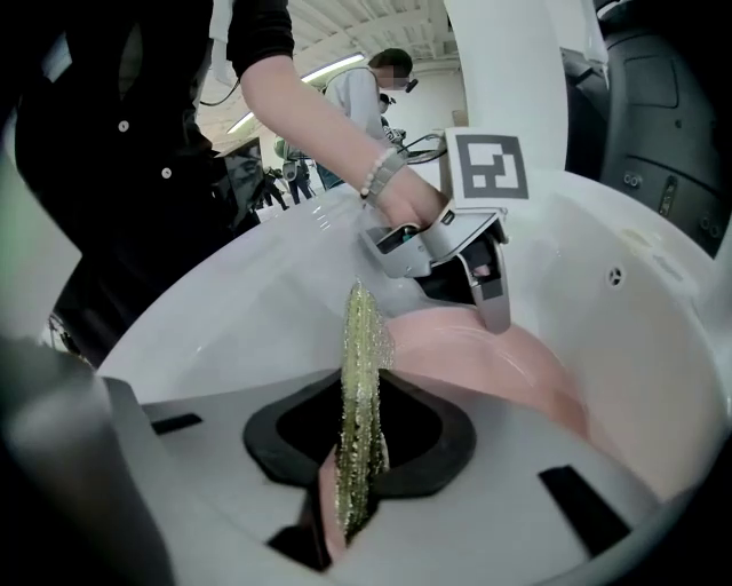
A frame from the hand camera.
<question>How far away from the viewer does point (397, 174) sit? Tell me briefly.</question>
<answer>About 5.5 inches.</answer>
<question>Point (372, 434) or point (498, 206), farther from camera? Tell me briefly.</question>
<answer>Probably point (498, 206).</answer>
<question>How far is point (333, 158) from where the picture was taken? Tell me briefly.</question>
<answer>Somewhere near 5.8 inches.</answer>
<question>how far is point (397, 174) from point (344, 134) in real life
Tell me briefly.</question>
<answer>2.7 inches</answer>
<question>please estimate depth for point (454, 309)
Answer in a sentence.</question>
<answer>It's 6.9 inches away.</answer>
